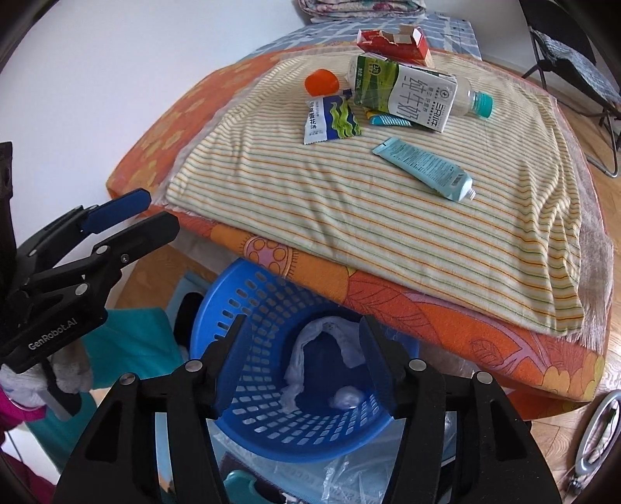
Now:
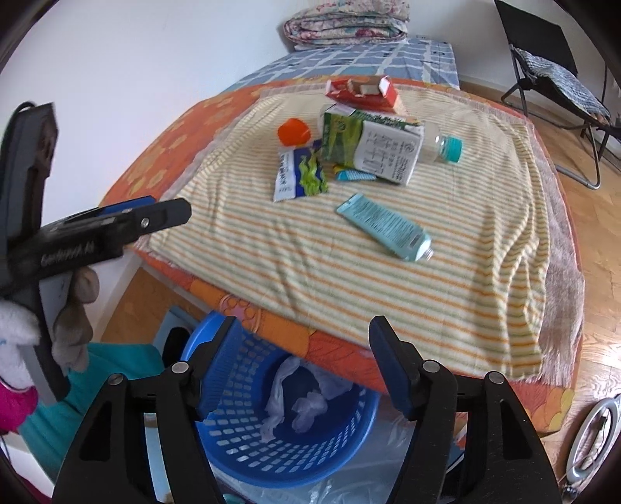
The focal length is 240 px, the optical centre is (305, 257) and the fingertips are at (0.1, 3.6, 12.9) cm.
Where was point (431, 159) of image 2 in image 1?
[462, 113]
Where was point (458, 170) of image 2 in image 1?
[489, 126]
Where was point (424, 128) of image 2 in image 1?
[456, 80]
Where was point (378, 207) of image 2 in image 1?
[416, 149]
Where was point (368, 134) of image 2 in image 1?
[403, 78]
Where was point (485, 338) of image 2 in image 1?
[530, 287]
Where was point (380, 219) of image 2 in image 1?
[419, 159]
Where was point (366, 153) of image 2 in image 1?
[400, 98]
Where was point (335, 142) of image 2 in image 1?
[369, 85]
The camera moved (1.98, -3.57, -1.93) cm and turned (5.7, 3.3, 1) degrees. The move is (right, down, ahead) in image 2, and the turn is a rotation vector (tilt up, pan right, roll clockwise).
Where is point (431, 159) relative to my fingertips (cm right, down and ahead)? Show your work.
Match in image 1: (462, 113)
Lens distortion: too large to triangulate
Depth ~ 25.2 cm
Right of the camera ~ 15.7 cm
Down from the camera ~ -12.4 cm
Offset = (right, down, depth) - fingertips = (15.7, -12.4, 25.2) - (0.1, 3.6, 12.9) = (15.6, -16.0, 12.3) cm
Is that point where the fingertips would close? no
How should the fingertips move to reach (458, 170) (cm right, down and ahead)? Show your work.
Match in image 1: (489, 126)
Lens distortion: too large to triangulate
Depth ~ 24.3 cm
Right of the camera ~ 19.3 cm
Down from the camera ~ -11.0 cm
Offset = (right, down, depth) - fingertips = (19.3, -11.0, 24.3) - (0.1, 3.6, 12.9) = (19.2, -14.6, 11.4) cm
Is that point where the fingertips would close? no
